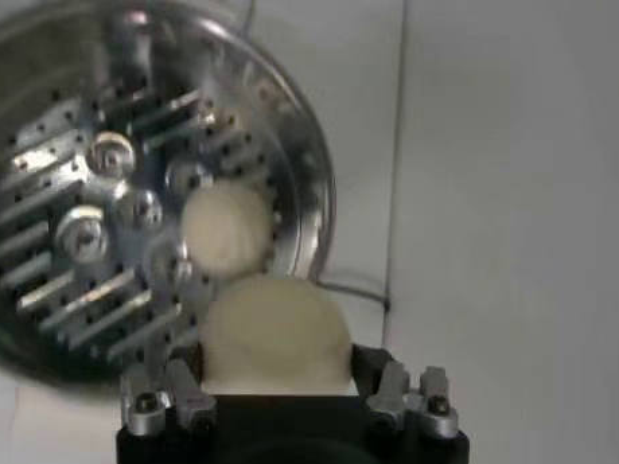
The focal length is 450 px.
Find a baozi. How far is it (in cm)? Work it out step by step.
Position in the image: (228, 229)
Edges: (227, 180), (227, 279)
Size in the image = 279 - 180 = 99 px
True size ~ 8.1 cm
Depth = focal length * true size / size in the image = 450 * 8.1 / 99 = 36.8 cm
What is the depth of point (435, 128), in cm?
64.5
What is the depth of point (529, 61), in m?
0.716
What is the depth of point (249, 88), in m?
0.383
